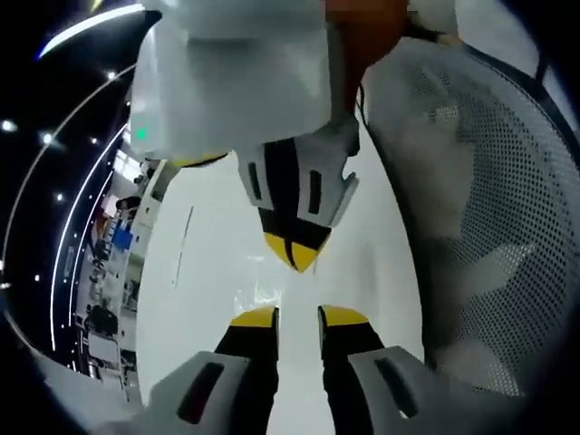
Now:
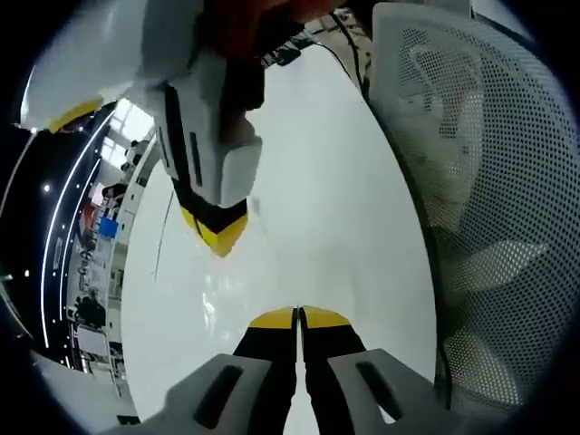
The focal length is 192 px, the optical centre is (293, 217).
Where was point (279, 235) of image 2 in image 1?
hidden
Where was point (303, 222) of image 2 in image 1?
hidden
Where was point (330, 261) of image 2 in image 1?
[335, 266]
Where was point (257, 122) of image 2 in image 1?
hidden
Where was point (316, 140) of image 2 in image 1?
hidden
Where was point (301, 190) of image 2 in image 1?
hidden
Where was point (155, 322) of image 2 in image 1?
[174, 327]
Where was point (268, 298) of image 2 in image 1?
[284, 299]
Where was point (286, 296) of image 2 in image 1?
[299, 297]
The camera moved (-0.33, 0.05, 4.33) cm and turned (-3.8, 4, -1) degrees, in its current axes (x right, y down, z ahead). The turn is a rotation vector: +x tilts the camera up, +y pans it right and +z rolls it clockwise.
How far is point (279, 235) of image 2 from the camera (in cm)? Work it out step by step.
Match in image 1: hidden, so can't triangulate
Depth by eye ≈ 24.1 cm
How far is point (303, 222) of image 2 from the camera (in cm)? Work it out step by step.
Match in image 1: hidden, so can't triangulate
Depth by eye ≈ 23.0 cm
